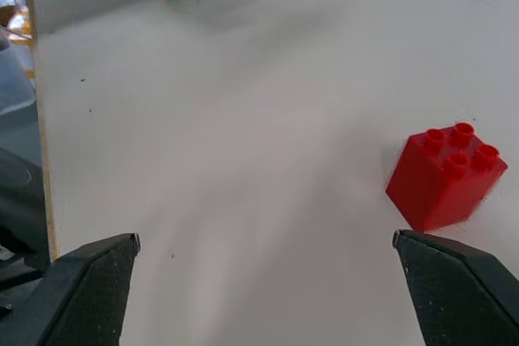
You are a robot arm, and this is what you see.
Is the red cube at (x=445, y=178) more than 9 centimeters wide, edge to edge? Answer yes or no.
No.

